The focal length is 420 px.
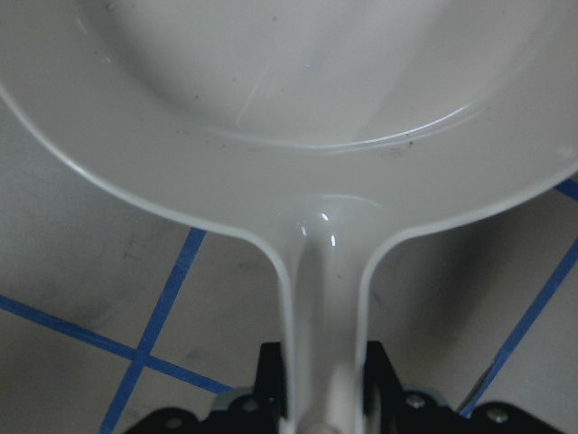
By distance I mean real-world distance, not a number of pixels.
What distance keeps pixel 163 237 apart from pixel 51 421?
16.9 centimetres

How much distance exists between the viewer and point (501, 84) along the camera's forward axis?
0.161m

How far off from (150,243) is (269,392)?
6.92 inches

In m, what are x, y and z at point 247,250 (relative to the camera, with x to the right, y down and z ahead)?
(-0.028, 0.021, 0.275)

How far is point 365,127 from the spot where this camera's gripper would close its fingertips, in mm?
98

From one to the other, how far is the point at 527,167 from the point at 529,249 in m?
0.176

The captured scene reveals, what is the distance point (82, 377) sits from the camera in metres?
0.296

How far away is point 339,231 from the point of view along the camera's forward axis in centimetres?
14.5

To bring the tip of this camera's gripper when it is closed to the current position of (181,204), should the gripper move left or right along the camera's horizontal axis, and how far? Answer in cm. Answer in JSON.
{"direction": "left", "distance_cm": 4.6}

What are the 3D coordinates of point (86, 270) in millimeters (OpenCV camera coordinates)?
(-134, 34, 275)

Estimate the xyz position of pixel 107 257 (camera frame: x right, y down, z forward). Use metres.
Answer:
(-0.119, 0.025, 0.273)

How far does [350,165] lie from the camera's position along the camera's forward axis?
0.531ft

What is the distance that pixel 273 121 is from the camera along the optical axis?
17.4 cm

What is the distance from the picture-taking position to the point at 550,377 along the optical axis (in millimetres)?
310

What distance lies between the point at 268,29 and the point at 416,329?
8.80 inches

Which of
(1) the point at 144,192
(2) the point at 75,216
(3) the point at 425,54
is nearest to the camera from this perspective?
(1) the point at 144,192

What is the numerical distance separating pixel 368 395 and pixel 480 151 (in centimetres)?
9.3

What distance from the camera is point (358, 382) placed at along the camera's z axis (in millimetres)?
138

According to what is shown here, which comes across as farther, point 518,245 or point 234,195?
point 518,245

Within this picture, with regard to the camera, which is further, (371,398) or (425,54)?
(425,54)

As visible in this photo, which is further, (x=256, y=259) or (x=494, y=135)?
(x=256, y=259)

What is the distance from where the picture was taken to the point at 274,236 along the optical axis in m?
0.139

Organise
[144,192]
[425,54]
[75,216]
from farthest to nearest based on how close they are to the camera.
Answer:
[75,216], [425,54], [144,192]

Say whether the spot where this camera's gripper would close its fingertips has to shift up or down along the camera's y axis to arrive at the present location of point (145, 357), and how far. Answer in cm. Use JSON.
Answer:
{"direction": "down", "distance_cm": 4.0}

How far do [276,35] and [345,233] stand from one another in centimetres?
8.4

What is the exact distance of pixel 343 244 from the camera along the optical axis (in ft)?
0.469

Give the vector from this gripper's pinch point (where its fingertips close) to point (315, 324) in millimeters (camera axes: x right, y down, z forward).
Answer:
(-4, -23, -21)
